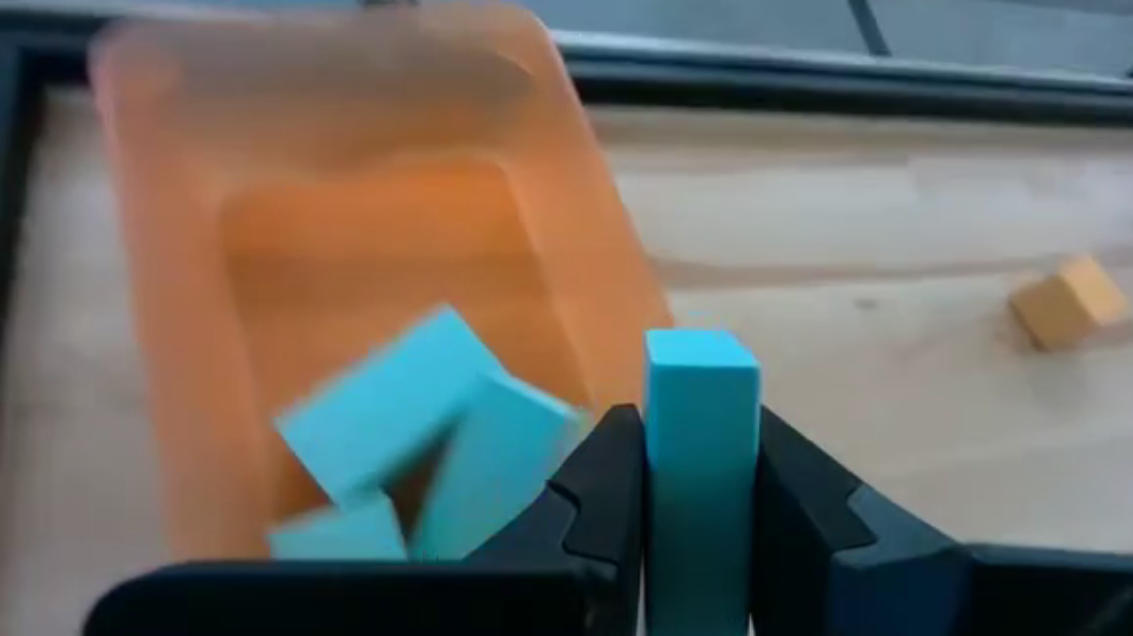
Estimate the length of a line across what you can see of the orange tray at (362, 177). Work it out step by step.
Physical size: about 13.0 cm
Edge pixels: (134, 300), (624, 214)
Size in pixels = sqrt((624 - 134)^2 + (300 - 214)^2) = 497 px
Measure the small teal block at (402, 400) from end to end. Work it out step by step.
Physical size: about 6.0 cm
Edge pixels: (307, 468), (483, 344)
Size in pixels = sqrt((483 - 307)^2 + (468 - 344)^2) = 215 px
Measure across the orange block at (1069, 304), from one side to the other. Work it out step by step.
Physical size: about 3.1 cm
Edge pixels: (1052, 276), (1088, 334)
Size in pixels = sqrt((1088 - 1052)^2 + (334 - 276)^2) = 68 px
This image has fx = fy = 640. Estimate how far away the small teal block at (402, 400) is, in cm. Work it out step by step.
Depth = focal length * physical size / size in pixels = 640 * 6.0 / 215 = 17.9 cm
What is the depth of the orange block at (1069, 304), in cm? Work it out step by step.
Depth = focal length * physical size / size in pixels = 640 * 3.1 / 68 = 29.2 cm
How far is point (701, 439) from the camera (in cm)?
8.2
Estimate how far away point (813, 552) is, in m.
0.065
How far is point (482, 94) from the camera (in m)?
0.242
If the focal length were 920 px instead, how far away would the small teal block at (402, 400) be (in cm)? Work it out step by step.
Depth = focal length * physical size / size in pixels = 920 * 6.0 / 215 = 25.7 cm
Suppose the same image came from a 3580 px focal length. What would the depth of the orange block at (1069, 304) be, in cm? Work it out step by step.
Depth = focal length * physical size / size in pixels = 3580 * 3.1 / 68 = 163.2 cm
